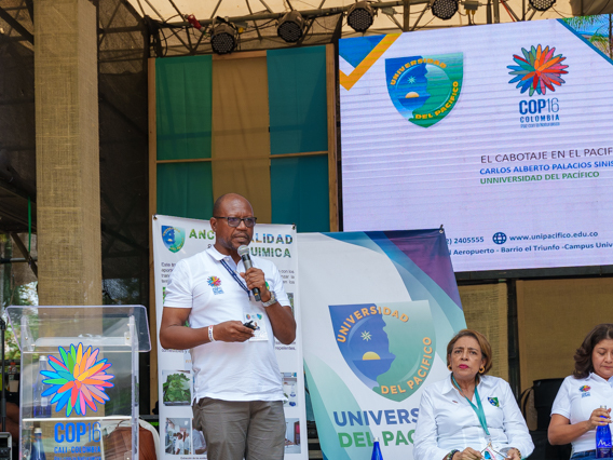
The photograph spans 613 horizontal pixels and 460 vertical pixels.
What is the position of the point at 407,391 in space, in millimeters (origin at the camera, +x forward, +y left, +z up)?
(4699, -494, -794)

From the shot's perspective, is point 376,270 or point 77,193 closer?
point 376,270

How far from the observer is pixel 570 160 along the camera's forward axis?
8.43 meters

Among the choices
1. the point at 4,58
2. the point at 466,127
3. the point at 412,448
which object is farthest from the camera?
the point at 466,127

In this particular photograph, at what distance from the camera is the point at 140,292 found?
9807 millimetres

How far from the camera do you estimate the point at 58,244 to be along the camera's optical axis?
25.3 ft

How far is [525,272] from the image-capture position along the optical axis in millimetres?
8541

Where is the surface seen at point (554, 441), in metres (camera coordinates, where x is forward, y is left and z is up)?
(4.15, -1.07, -0.91)

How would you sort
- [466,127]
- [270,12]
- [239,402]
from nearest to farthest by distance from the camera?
[239,402] < [466,127] < [270,12]

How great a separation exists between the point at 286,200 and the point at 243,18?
2.07 meters

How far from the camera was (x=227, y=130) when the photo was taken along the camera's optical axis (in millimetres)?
9723

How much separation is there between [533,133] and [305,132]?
7.38ft

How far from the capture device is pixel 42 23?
8.01m

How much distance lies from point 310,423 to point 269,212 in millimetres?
2174

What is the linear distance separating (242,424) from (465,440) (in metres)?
1.10

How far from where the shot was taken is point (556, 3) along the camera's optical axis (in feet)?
36.1

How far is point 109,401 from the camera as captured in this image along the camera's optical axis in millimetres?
3430

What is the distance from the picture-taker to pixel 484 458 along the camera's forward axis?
13.1ft

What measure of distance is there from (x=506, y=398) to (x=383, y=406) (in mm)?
699

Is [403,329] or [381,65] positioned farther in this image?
[381,65]

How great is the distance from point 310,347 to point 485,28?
196 inches

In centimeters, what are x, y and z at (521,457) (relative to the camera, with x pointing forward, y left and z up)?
(401, -90, -95)
